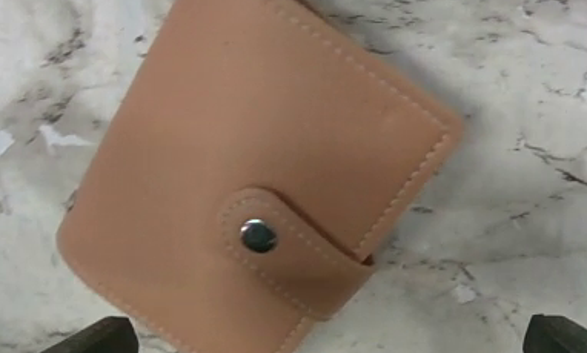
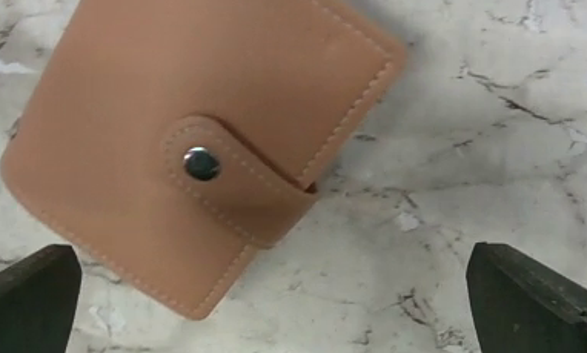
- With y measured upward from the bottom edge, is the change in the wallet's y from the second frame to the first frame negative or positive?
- Negative
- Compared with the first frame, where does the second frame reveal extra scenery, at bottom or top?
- Bottom
